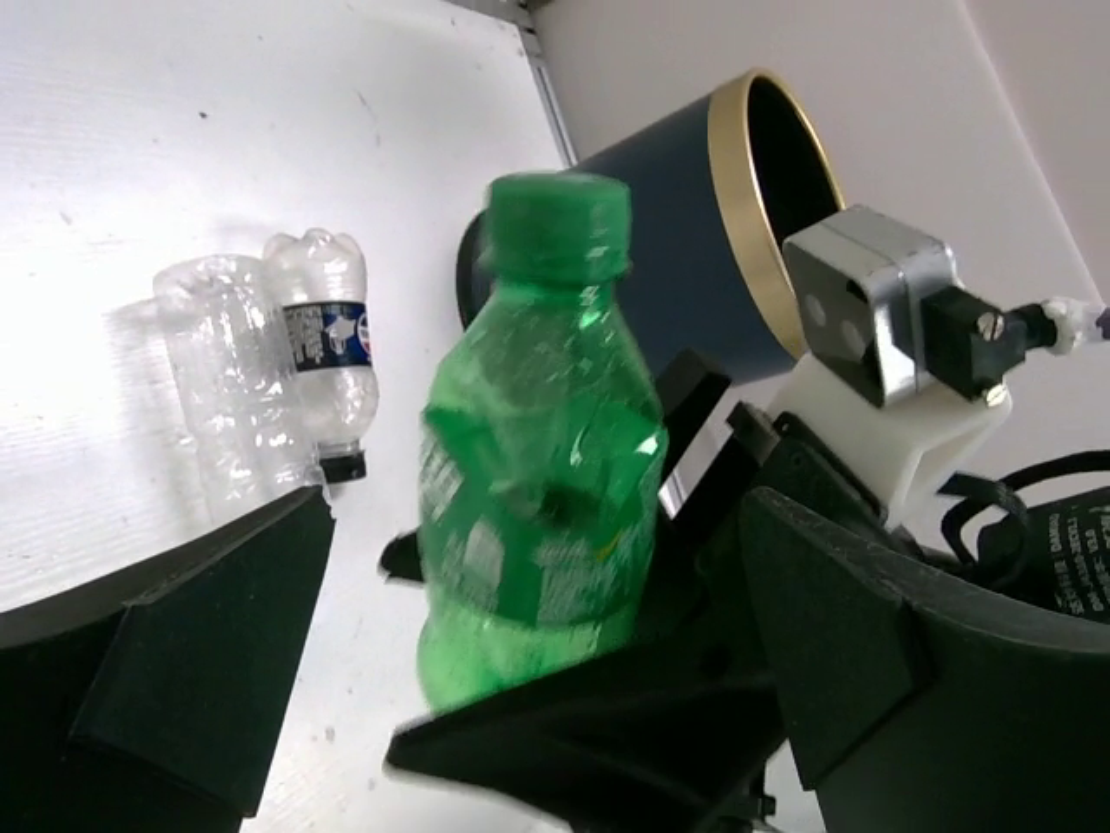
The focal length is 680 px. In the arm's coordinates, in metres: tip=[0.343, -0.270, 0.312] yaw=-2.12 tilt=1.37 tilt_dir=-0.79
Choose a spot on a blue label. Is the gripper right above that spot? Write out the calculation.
Blue label: pixel (330, 334)
Going straight down, the gripper lands at: (533, 500)
Gap right in the picture: about 0.075 m (measured parallel to the ground, though from here the point appears left of the landing spot)
Gap up in the picture: about 0.162 m
Picture right, in the arm's axes = (cos(yaw), sin(yaw)) = (cos(-2.12), sin(-2.12)) = (-0.522, -0.853)
Picture up, in the arm's axes = (-sin(yaw), cos(yaw)) = (0.853, -0.522)
Move = gap right * picture right + gap up * picture up = 0.075 * (-0.522, -0.853) + 0.162 * (0.853, -0.522) = (0.099, -0.149) m
New position = tip + move = (0.343, -0.270) + (0.099, -0.149) = (0.442, -0.419) m
Length of the move = sqrt(0.099^2 + (-0.149)^2) = 0.179 m
Lined up (within 0.02 m)? 0.179 >= 0.02, so no
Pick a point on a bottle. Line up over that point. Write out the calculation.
Bottle: pixel (545, 434)
Going straight down, the gripper lands at: (533, 500)
Gap right in the picture: about -0.004 m
Gap up in the picture: about 0.013 m
Picture right, in the arm's axes = (cos(yaw), sin(yaw)) = (cos(-2.12), sin(-2.12)) = (-0.522, -0.853)
Picture up, in the arm's axes = (-sin(yaw), cos(yaw)) = (0.853, -0.522)
Move = gap right * picture right + gap up * picture up = -0.004 * (-0.522, -0.853) + 0.013 * (0.853, -0.522) = (0.013, -0.003) m
New position = tip + move = (0.343, -0.270) + (0.013, -0.003) = (0.356, -0.273) m
Length of the move = sqrt(0.013^2 + (-0.003)^2) = 0.013 m
Lined up to begin with (within 0.02 m)? 0.013 < 0.02, so yes
